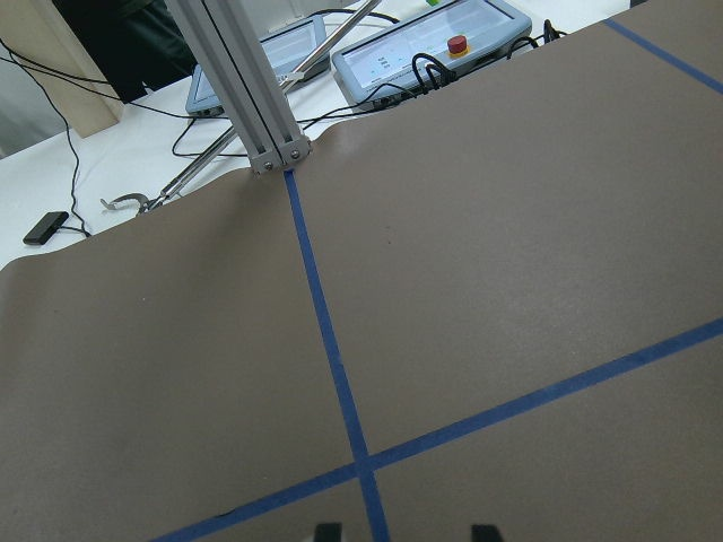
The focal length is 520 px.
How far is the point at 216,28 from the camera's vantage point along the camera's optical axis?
19.12 inches

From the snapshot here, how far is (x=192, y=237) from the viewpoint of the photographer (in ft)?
1.848

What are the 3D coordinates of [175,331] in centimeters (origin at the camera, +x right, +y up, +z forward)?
(-16.8, -5.6, 47.1)

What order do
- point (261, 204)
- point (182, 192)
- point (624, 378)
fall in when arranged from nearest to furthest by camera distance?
1. point (624, 378)
2. point (261, 204)
3. point (182, 192)

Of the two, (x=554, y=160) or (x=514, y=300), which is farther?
(x=554, y=160)

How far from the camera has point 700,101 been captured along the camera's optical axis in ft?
1.503

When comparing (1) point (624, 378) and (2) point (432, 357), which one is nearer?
(1) point (624, 378)

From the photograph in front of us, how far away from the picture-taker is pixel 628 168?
431 millimetres

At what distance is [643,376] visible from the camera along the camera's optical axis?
1.030 ft

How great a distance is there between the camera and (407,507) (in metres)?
0.306

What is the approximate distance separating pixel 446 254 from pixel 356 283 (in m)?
0.079

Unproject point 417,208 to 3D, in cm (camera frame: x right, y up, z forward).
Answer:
(5.1, 5.6, 48.0)

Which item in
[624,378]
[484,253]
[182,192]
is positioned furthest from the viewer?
[182,192]

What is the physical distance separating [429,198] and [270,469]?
272 millimetres

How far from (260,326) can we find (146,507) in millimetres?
156

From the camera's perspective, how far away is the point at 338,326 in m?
0.416

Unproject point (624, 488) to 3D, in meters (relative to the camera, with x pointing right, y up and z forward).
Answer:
(0.140, -0.117, 0.277)

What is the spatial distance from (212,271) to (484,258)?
0.863ft

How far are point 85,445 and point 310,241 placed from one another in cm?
25.4

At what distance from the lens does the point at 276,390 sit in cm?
39.3

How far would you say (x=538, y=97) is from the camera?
0.537 meters

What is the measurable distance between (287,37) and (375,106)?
0.385m
